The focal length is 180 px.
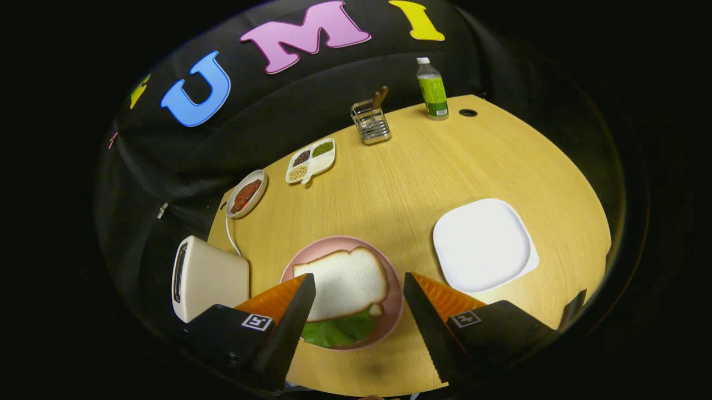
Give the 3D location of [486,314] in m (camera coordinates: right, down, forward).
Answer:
(0.066, 0.065, 0.062)

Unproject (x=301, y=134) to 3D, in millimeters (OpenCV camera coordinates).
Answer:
(-218, -305, 589)

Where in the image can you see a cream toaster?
[208,278]

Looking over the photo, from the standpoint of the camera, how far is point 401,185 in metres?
0.326

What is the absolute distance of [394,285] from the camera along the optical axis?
20.8 cm

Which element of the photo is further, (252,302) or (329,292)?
(329,292)

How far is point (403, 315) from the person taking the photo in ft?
0.617

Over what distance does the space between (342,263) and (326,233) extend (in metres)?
0.089

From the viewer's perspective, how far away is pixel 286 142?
601 mm

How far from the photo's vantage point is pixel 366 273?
0.226 m

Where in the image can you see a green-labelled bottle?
(433, 91)

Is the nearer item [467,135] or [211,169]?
[467,135]

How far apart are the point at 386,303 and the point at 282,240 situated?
10.24 inches

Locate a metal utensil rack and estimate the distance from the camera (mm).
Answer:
[370, 124], 396 mm

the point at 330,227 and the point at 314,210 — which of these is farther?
the point at 314,210

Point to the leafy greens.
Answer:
[337, 330]

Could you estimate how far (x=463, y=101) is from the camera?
0.440 m

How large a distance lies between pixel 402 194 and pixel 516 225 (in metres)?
0.200

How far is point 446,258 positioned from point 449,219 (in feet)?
0.215

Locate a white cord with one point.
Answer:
(228, 233)

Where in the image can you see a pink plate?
(394, 299)

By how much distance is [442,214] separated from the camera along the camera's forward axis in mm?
258

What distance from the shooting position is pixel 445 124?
39.1 cm
